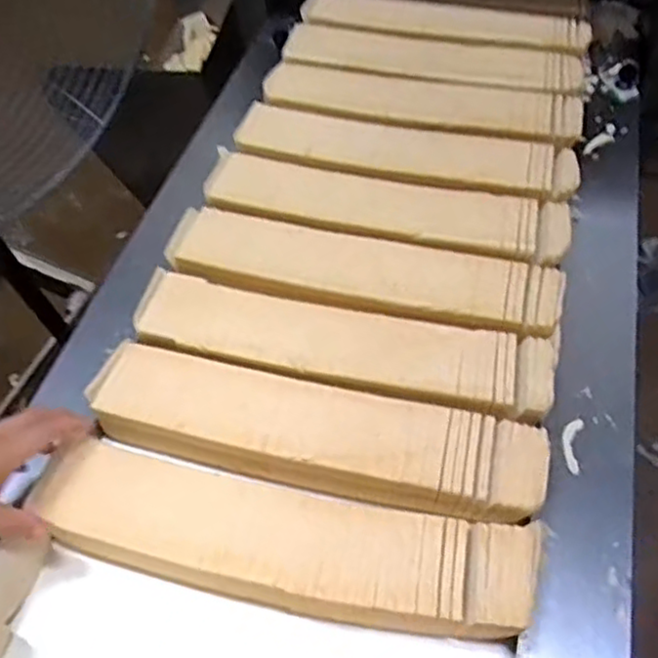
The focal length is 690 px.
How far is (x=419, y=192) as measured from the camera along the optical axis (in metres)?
0.72

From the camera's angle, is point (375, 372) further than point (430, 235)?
No

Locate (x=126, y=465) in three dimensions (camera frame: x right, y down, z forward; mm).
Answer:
(-168, 113, 572)

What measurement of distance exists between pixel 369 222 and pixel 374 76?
234 mm

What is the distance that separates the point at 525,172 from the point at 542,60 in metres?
0.19

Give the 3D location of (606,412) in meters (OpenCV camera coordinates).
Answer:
(0.251, 0.075, 0.621)

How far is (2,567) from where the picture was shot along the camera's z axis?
0.53 metres

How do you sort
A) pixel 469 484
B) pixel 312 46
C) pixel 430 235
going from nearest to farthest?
pixel 469 484
pixel 430 235
pixel 312 46

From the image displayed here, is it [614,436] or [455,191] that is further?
[455,191]

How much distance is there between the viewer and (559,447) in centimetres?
60.1

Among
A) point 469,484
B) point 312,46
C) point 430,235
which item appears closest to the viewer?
point 469,484

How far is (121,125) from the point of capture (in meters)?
1.33

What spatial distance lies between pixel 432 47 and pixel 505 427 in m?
0.52

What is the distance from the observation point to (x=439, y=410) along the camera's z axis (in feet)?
1.91

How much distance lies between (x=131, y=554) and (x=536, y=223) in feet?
1.58

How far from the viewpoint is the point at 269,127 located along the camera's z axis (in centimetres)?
77.1

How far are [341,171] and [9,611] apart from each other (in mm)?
506

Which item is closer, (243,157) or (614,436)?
(614,436)

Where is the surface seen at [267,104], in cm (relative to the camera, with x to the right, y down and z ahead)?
(-6.9, -25.5, 78.3)

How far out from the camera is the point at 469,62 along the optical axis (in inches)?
32.99

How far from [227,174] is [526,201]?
0.31 meters

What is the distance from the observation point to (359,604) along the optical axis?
0.50 m

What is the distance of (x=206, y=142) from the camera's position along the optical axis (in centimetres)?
81.1
